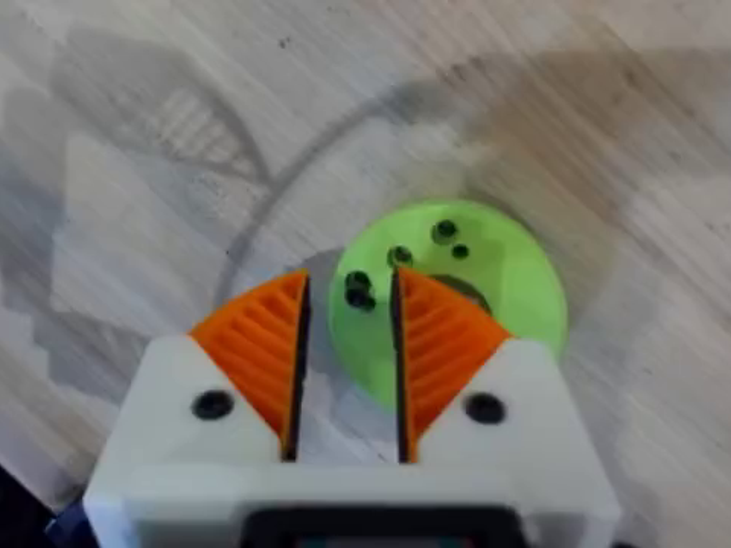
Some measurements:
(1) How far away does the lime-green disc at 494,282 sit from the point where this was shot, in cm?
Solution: approximately 20.2 cm
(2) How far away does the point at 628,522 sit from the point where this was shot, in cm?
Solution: approximately 23.9 cm
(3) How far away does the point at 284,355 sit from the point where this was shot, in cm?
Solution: approximately 16.6 cm
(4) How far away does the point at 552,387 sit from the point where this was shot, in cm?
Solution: approximately 15.0 cm
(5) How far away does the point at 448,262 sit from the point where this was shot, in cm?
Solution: approximately 20.3 cm
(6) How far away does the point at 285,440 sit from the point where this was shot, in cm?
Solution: approximately 13.9 cm
